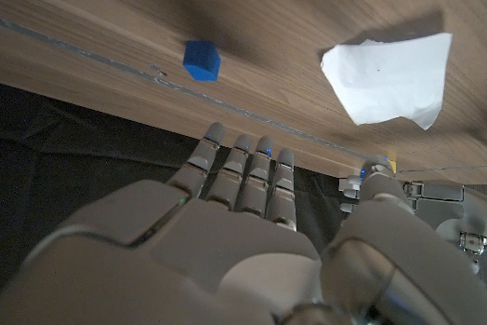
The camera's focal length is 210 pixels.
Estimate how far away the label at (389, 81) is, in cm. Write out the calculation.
True size ≈ 11.2 cm
Edge pixels: (328, 81), (444, 81)
Size in the image = 444 - 328 = 116 px
Distance from the camera = focal length × true size / size in the image = 210 × 11.2 / 116 = 20.3 cm
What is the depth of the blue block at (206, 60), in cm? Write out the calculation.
True size ≈ 3.6 cm
Edge pixels: (183, 60), (220, 60)
Size in the image = 220 - 183 = 37 px
Distance from the camera = focal length × true size / size in the image = 210 × 3.6 / 37 = 20.4 cm
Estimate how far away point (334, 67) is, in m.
0.199
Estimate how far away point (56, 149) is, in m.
0.431
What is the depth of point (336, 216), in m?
0.837
